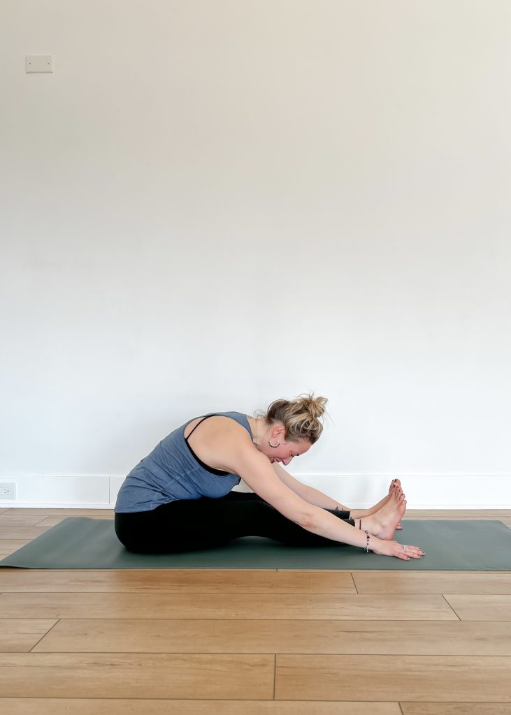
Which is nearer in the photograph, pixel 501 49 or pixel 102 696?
pixel 102 696

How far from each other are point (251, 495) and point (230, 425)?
1.59ft

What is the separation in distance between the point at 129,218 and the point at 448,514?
7.51 ft

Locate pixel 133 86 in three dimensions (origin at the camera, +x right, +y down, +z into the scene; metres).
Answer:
(-0.66, -1.47, 3.44)

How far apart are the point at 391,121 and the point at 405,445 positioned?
5.71 feet

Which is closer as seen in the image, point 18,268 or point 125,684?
point 125,684

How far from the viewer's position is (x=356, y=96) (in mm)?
3398

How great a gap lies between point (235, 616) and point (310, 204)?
223 cm

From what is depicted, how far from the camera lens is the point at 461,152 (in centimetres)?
340

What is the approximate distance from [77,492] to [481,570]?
210 cm

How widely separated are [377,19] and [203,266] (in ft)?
5.29

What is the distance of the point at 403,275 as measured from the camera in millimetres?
3410

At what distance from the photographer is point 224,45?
3396 millimetres

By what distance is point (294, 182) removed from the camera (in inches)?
134

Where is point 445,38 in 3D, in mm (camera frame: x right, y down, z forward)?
(1016, -1708, 3381)

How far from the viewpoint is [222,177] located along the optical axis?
11.2ft

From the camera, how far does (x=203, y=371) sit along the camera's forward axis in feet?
11.2

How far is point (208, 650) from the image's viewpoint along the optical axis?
1.67 m

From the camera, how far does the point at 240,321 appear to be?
11.2 ft

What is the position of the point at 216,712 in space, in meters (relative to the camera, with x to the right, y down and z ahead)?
(-0.08, 0.77, 1.37)
